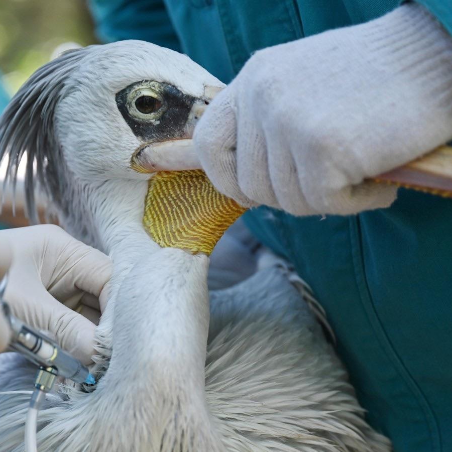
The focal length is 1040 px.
Estimate the distance from the camera to the white latex glove at (57, 285). I need it in mm. Number only.
Answer:
562
How far does the camera sit from the white pelican at (163, 293)? I need it in mm. Number only.
Answer:
526
Straight-line distance, the white pelican at (163, 293) to the white latex glove at (57, 285)? I need it in mm. Number only.
Answer:
68
